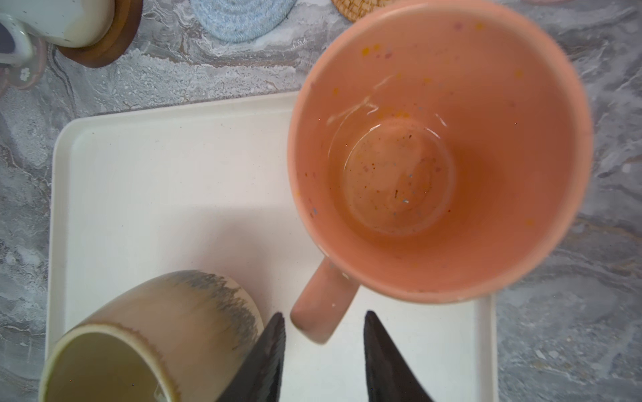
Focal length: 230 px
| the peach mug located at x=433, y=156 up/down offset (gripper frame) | Up by 4.2 cm |
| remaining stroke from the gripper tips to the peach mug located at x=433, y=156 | 8.1 cm |
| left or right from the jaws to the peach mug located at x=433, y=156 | Right |
